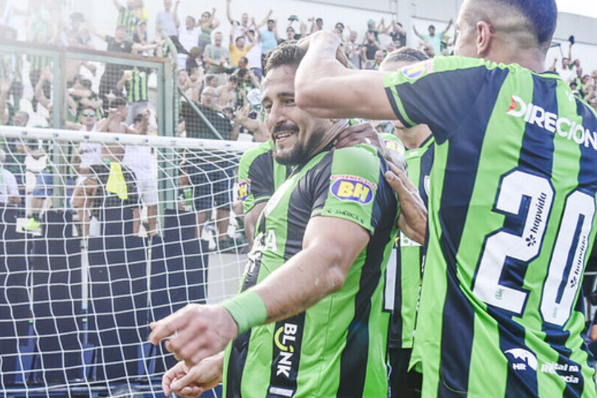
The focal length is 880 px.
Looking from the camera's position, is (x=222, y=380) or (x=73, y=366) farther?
(x=73, y=366)

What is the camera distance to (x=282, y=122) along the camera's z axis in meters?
2.88

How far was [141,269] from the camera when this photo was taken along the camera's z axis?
344 inches

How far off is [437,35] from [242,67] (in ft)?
20.3

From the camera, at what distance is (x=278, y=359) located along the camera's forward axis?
8.52 ft

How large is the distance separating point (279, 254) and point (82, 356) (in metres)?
6.24

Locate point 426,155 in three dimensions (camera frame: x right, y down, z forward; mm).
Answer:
(541, -184, 3738)

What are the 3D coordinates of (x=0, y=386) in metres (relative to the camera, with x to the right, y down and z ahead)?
(-2.79, 1.75, 8.11)

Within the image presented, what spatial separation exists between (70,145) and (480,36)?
23.3 feet

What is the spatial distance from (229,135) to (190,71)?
6.85ft

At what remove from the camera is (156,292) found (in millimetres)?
8679

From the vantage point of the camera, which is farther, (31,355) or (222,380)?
(31,355)

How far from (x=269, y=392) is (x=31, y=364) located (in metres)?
6.31

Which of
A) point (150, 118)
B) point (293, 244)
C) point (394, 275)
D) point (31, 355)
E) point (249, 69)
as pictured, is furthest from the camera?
point (249, 69)

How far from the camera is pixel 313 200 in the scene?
2.64 m

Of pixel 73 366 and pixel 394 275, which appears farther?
pixel 73 366

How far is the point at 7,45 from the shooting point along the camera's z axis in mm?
8758

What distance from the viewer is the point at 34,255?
27.4 ft

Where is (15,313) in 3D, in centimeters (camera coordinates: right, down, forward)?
(-268, 109, 823)

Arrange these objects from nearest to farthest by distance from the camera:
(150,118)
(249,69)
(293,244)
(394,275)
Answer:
(293,244) → (394,275) → (150,118) → (249,69)

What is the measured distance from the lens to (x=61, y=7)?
13464mm

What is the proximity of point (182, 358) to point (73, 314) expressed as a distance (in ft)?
22.9

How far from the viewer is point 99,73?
10.7 metres
